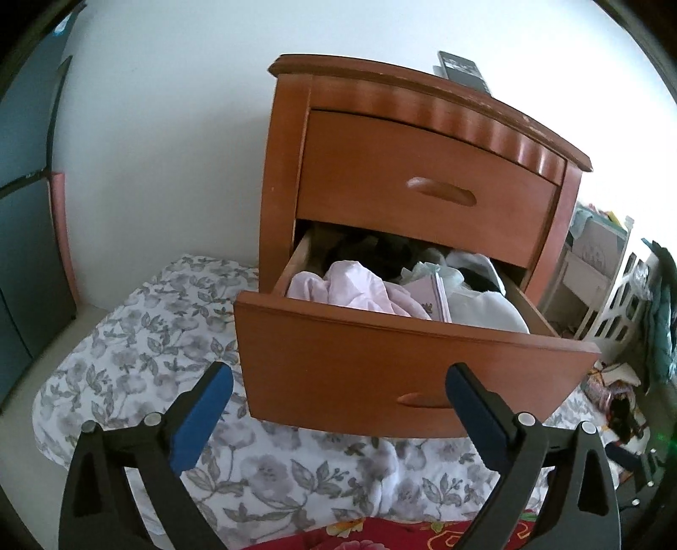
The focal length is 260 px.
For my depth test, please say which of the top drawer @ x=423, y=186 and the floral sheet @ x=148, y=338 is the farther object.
The floral sheet.
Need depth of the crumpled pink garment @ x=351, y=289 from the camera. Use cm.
21.9 cm.
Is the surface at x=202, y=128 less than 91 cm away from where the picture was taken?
Yep.
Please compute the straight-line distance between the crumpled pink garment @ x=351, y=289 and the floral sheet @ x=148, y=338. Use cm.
44.6 cm.
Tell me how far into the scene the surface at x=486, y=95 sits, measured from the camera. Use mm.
211 mm.
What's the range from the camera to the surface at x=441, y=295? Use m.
0.254 m.
